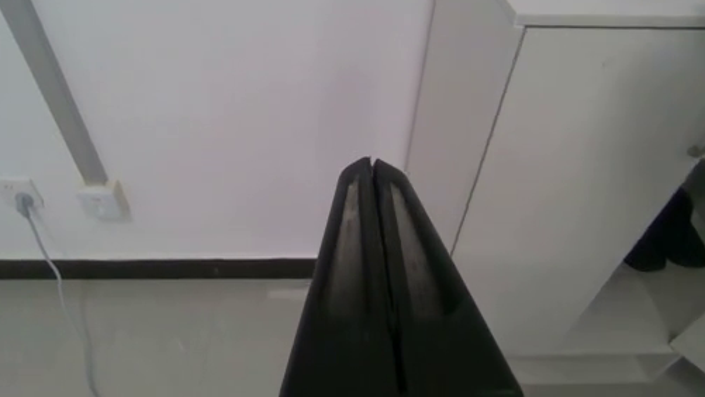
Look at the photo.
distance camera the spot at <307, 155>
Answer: 80.2 centimetres.
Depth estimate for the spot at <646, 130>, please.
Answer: 45.0 centimetres.
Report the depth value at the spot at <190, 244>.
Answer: 95.9 centimetres.
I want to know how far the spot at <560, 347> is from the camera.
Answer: 84.9 centimetres.
